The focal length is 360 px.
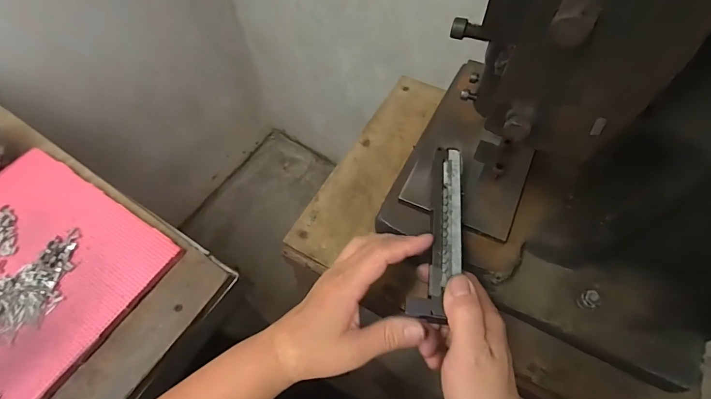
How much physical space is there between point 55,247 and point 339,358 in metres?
0.351

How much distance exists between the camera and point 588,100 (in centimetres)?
17.0

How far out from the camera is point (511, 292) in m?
0.337

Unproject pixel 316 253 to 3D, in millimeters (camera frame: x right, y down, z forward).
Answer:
(-43, 59, 391)

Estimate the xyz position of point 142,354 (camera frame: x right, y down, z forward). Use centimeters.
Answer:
(-21.1, 15.4, 35.2)

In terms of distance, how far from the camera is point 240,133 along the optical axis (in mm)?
1242

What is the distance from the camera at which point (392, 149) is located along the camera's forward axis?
45.5 cm

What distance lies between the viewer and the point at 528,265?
1.118 ft

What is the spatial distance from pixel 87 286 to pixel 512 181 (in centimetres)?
44.3

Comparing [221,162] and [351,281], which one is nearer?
[351,281]

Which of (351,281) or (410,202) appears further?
(410,202)

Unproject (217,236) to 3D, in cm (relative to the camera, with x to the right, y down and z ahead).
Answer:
(-45.6, 12.4, 117.3)

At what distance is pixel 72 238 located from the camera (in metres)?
0.398

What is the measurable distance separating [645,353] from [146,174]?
1.162m

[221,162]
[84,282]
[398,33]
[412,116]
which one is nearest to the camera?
[84,282]

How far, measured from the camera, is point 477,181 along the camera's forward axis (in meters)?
0.336

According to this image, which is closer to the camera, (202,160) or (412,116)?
(412,116)

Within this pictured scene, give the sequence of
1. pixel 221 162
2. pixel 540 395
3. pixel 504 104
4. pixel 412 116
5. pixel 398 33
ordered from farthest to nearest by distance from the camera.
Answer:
pixel 221 162 > pixel 398 33 > pixel 412 116 > pixel 540 395 > pixel 504 104

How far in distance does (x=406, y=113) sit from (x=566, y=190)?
228 millimetres

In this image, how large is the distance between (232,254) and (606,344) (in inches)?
40.49

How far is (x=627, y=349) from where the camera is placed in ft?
1.035

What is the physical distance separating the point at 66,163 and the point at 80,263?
0.160 meters

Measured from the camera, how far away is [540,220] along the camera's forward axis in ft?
1.069
